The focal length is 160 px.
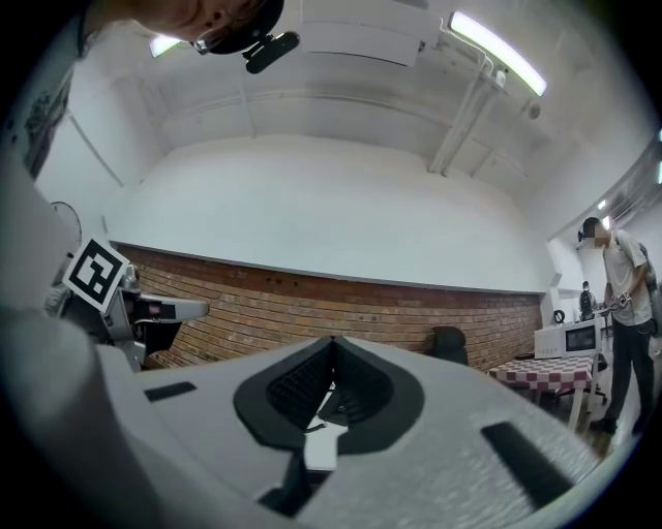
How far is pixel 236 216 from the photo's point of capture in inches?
40.30

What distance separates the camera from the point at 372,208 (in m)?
1.127

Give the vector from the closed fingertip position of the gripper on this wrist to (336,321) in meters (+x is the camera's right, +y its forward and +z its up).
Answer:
(0.025, 0.816, -0.323)

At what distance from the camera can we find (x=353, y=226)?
1.045 m

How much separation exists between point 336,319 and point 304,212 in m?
0.760

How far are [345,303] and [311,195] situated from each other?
2.714 feet

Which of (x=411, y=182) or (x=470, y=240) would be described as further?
(x=411, y=182)

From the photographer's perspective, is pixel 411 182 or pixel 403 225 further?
pixel 411 182

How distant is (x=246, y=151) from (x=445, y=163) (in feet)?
7.105

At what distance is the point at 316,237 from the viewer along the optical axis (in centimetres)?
99.4

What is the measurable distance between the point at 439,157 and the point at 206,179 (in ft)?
7.816

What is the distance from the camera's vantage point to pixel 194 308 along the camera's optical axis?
6.59 inches

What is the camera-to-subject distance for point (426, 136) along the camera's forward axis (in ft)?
4.478

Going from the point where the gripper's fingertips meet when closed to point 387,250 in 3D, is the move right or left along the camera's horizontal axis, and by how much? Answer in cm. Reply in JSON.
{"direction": "right", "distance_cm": 35.8}

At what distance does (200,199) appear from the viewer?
42.45 inches

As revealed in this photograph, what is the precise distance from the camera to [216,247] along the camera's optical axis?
0.918 meters

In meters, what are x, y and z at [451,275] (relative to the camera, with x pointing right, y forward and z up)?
(0.831, 0.946, -0.102)

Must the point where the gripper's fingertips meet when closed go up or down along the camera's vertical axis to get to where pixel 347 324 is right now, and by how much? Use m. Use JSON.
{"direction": "down", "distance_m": 0.342}

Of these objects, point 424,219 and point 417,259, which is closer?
point 417,259

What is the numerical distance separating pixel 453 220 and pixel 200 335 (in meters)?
2.163

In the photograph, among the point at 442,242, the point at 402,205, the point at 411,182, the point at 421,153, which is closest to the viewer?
the point at 442,242

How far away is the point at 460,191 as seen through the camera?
1357mm

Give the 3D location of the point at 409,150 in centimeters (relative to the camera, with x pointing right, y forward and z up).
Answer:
(91.1, 154.6, 134.3)

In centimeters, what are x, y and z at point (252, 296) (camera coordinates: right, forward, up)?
(-53.1, 94.3, -23.1)

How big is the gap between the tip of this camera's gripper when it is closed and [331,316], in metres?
0.876

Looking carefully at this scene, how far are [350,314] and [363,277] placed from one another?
0.255 metres

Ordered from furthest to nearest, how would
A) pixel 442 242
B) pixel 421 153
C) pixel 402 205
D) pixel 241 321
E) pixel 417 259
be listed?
1. pixel 421 153
2. pixel 402 205
3. pixel 442 242
4. pixel 417 259
5. pixel 241 321
